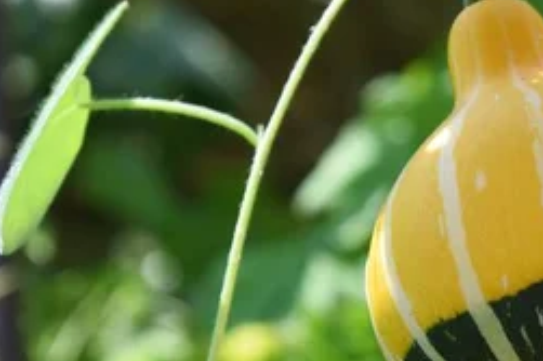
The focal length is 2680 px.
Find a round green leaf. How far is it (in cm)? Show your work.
Pixel: (48, 148)
Edge pixels: (1, 251), (124, 1)
Size in the image = sqrt((124 - 1)^2 + (251 - 1)^2) = 279 px
Actual size: about 6.0 cm
Depth = focal length * actual size / size in the image = 2680 * 6.0 / 279 = 57.6 cm
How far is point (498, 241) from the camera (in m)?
0.58
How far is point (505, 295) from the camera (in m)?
0.59
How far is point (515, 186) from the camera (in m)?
0.58
